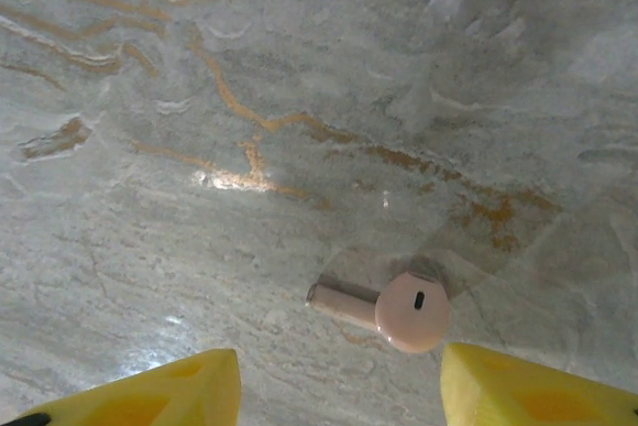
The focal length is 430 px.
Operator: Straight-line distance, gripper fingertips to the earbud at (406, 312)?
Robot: 1.9 cm.
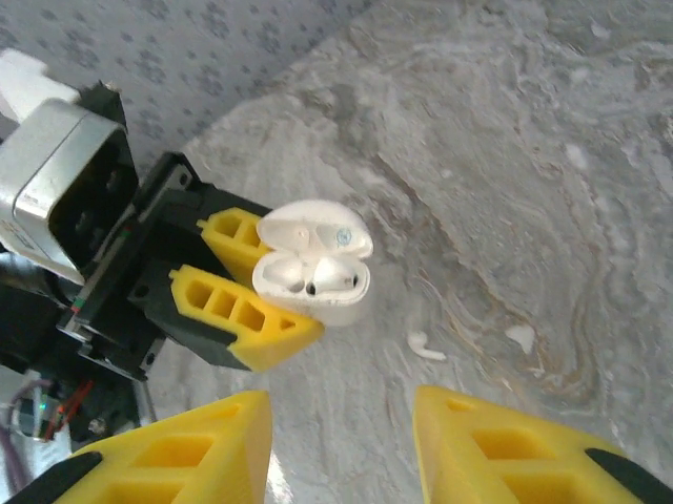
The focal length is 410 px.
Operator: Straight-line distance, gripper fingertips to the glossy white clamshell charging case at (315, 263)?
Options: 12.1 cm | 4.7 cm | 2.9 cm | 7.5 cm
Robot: 7.5 cm
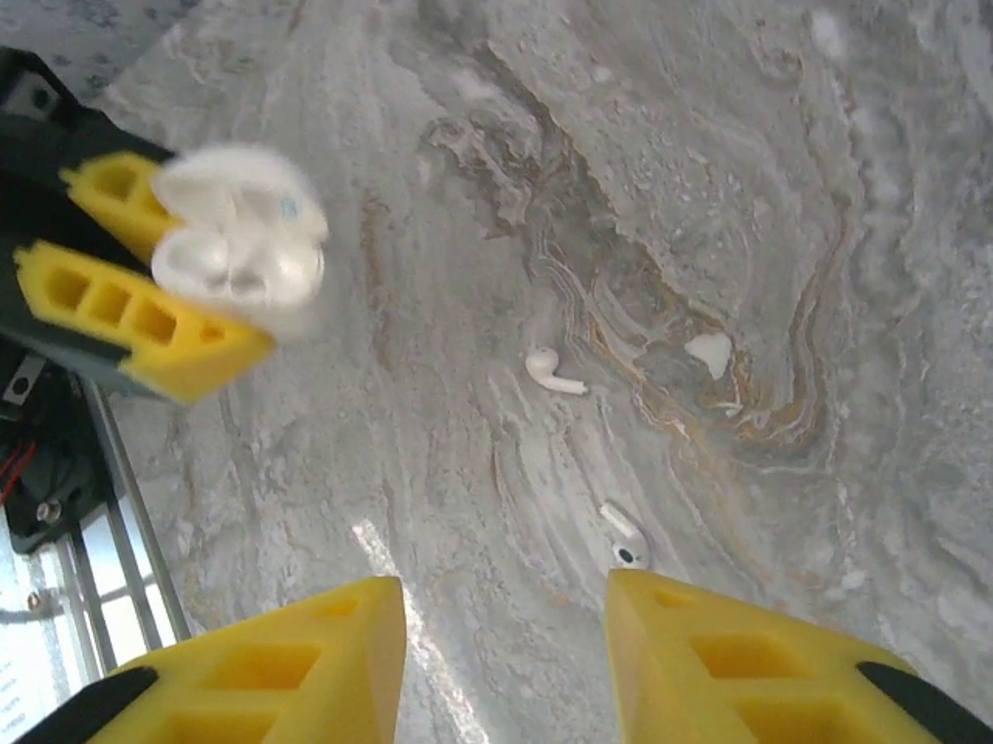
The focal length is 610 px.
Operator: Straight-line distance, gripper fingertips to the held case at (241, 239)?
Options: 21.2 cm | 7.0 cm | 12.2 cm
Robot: 12.2 cm
